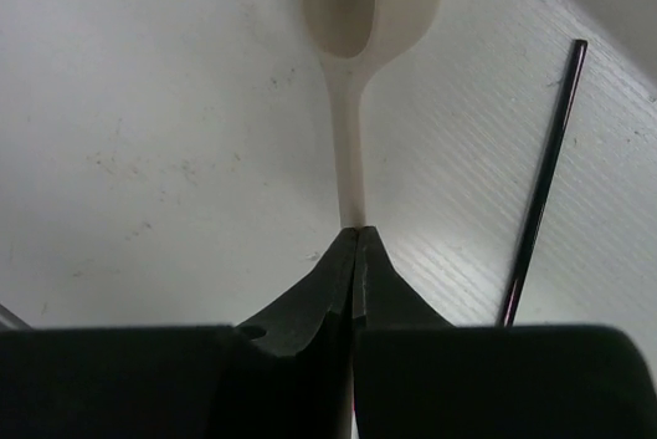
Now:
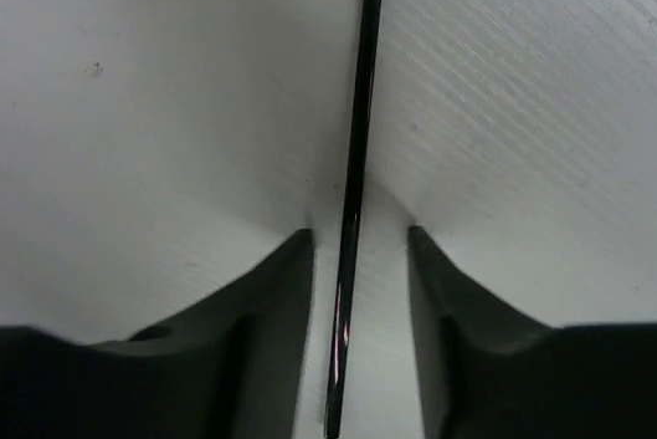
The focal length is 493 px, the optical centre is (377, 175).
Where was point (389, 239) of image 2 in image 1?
hidden
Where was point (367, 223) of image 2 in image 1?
hidden
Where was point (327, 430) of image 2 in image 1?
out of view
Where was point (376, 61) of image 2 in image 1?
[524, 273]
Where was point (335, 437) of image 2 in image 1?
out of view
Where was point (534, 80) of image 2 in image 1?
[645, 297]
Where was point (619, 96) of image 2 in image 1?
out of view
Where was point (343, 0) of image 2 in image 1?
[506, 231]
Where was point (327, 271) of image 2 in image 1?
hidden
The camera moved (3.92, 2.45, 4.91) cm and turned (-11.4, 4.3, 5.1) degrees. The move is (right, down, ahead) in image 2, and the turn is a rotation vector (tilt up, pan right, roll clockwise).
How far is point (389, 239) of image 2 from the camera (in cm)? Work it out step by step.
In image 1: hidden, so can't triangulate
Estimated depth ≈ 15.3 cm
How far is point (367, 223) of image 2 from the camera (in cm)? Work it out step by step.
In image 1: hidden, so can't triangulate
Estimated depth ≈ 15.0 cm
